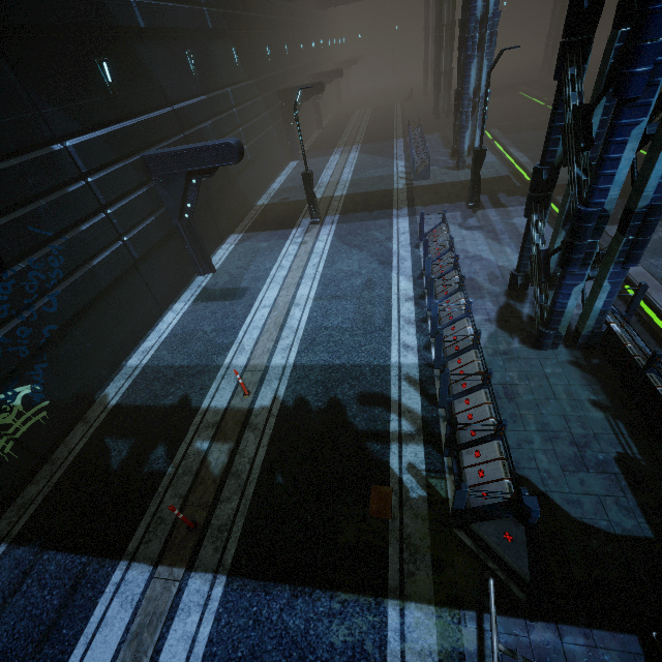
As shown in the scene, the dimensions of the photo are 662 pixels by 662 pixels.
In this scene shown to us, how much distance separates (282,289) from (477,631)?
10.7 metres

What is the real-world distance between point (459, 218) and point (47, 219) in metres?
14.7

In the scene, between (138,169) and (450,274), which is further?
(138,169)

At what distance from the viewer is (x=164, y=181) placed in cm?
1205

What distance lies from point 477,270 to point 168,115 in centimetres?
1331

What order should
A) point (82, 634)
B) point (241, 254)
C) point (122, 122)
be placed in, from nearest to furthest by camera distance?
point (82, 634) < point (122, 122) < point (241, 254)

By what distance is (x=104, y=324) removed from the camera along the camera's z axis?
10.3m

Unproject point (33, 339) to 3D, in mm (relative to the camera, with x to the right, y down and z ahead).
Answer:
(-7293, 216, 8117)

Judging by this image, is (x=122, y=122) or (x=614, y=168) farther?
(x=122, y=122)

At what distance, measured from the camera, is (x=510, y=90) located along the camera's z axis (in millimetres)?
39219

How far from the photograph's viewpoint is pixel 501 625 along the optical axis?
15.8ft

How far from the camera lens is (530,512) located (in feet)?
15.6

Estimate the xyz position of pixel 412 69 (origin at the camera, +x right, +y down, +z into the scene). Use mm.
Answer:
(15332, -49316, 62500)

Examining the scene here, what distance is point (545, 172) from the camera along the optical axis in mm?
7965

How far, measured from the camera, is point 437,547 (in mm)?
5660

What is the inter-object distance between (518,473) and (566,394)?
2392 mm

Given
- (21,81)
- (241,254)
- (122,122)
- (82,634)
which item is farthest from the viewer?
(241,254)

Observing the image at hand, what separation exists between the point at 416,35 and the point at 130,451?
3077 inches

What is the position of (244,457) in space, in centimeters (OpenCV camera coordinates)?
(-197, 290, 756)

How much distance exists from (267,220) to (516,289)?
1340 cm

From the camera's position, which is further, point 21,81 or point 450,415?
point 21,81

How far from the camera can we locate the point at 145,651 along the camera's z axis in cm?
524

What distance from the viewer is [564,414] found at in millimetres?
7094
